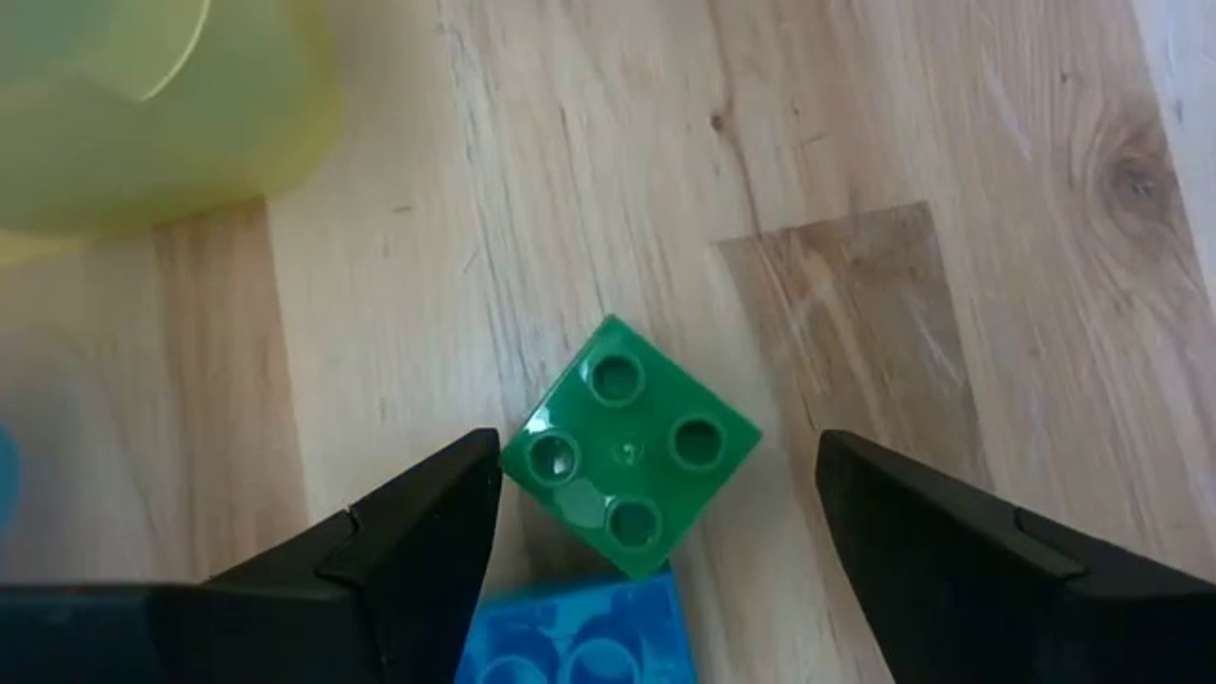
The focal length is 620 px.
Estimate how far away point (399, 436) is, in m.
0.123
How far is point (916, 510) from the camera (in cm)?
7.7
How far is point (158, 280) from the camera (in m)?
0.130
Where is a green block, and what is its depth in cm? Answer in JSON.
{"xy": [627, 449], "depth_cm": 9.7}
